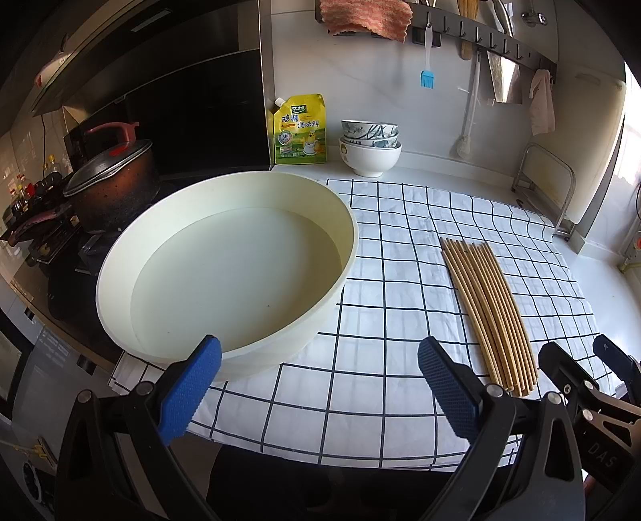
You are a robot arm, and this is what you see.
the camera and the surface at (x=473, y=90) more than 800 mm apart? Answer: No.
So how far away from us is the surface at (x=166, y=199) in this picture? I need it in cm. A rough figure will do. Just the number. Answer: 29
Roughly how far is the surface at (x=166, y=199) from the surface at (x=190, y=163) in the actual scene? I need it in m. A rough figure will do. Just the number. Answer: 0.33
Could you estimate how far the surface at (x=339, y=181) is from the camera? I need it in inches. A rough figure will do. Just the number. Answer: 17
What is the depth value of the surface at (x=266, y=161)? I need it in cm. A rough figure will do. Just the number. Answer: 53
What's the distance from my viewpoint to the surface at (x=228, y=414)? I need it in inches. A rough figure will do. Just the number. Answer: 7
